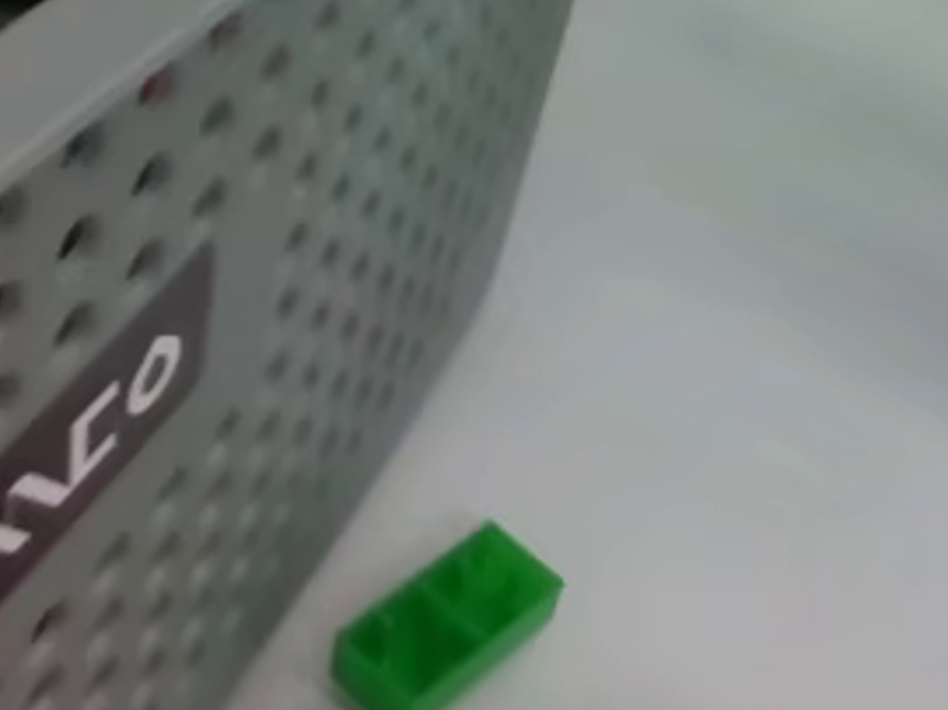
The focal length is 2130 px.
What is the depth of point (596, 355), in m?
0.368
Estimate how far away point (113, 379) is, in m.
0.199
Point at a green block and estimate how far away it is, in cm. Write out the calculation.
Location: (446, 631)
Endpoints: (344, 708), (529, 552)
Span in the image = √((529 - 344)² + (708 - 552)²) = 242 px
Physical span ≈ 3.5 cm
Distance from the camera = focal length × physical span / span in the image = 2130 × 3.5 / 242 = 30.8 cm
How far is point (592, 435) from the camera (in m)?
0.353
